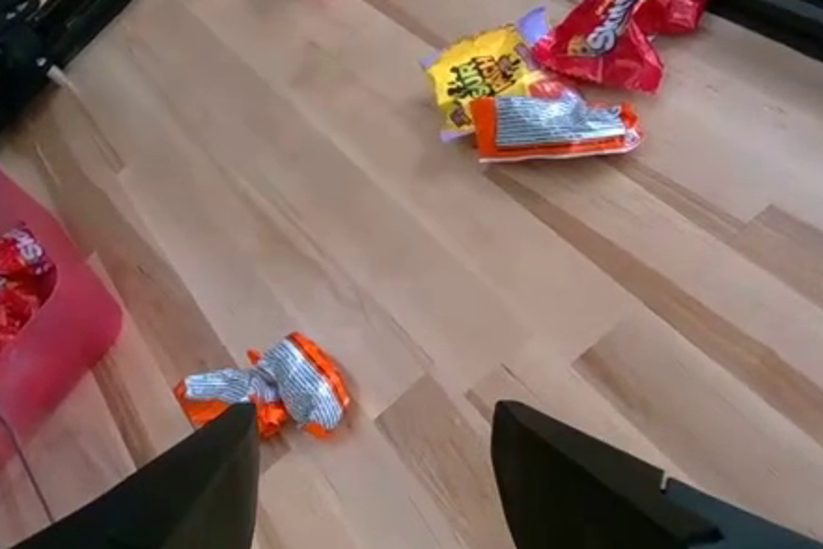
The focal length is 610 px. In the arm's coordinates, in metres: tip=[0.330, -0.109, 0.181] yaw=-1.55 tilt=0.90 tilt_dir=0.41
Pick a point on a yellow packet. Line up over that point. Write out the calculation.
Yellow packet: pixel (484, 68)
Where the gripper would land: (539, 535)
Error right in the image ≈ 0.008 m, ignoring height (the point only appears left of the landing spot because of the viewpoint)
Error up in the image ≈ 0.253 m
Image right, in the arm's axes = (cos(yaw), sin(yaw)) = (cos(-1.55), sin(-1.55)) = (0.021, -1.000)
Image up, in the arm's axes = (-sin(yaw), cos(yaw)) = (1.000, 0.021)
Move = error right · image right + error up · image up = 0.008 · (0.021, -1.000) + 0.253 · (1.000, 0.021) = (0.253, -0.003) m
Target = tip + move = (0.330, -0.109) + (0.253, -0.003) = (0.583, -0.112) m
Length of the move = √(0.253² + (-0.003)²) = 0.253 m
Lined up before the move (within 0.02 m)? 0.253 ≥ 0.02, so no
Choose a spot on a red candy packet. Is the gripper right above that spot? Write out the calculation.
Red candy packet: pixel (596, 49)
Where the gripper would land: (539, 535)
Error right in the image ≈ 0.066 m
Error up in the image ≈ 0.235 m
Image right, in the arm's axes = (cos(yaw), sin(yaw)) = (cos(-1.55), sin(-1.55)) = (0.021, -1.000)
Image up, in the arm's axes = (-sin(yaw), cos(yaw)) = (1.000, 0.021)
Move = error right · image right + error up · image up = 0.066 · (0.021, -1.000) + 0.235 · (1.000, 0.021) = (0.236, -0.061) m
Target = tip + move = (0.330, -0.109) + (0.236, -0.061) = (0.566, -0.170) m
Length of the move = √(0.236² + (-0.061)²) = 0.244 m
Lined up (within 0.02 m)? 0.244 ≥ 0.02, so no
